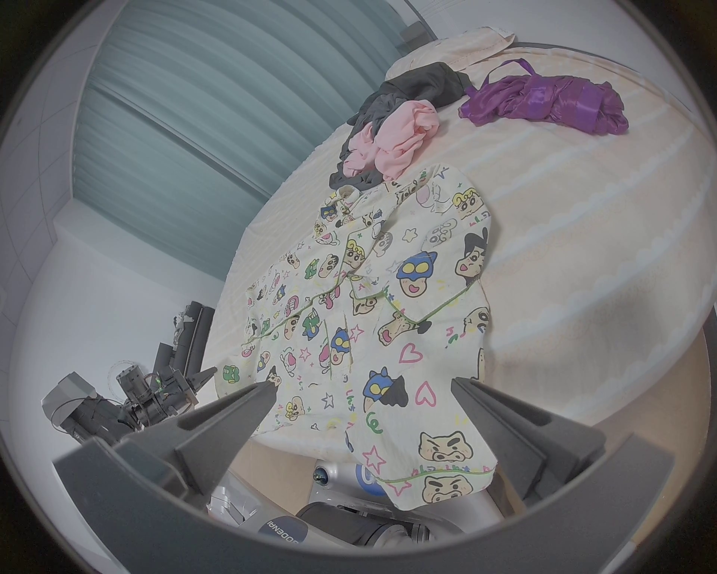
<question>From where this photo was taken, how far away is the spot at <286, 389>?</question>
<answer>Its depth is about 28.9 centimetres.</answer>
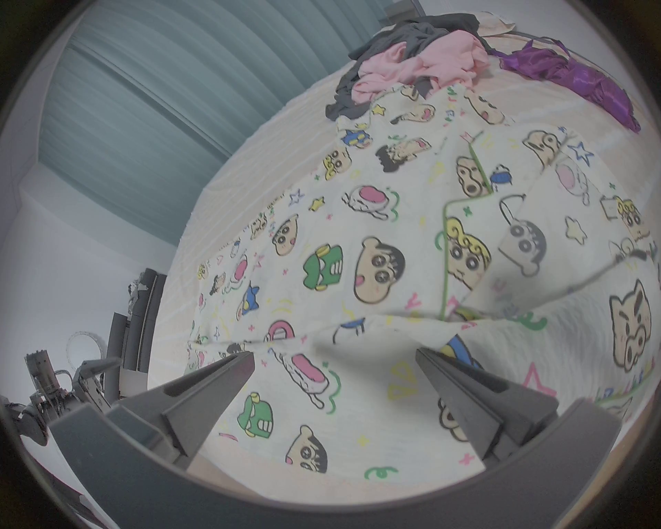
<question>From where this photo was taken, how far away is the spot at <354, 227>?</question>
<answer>Its depth is about 16.4 centimetres.</answer>
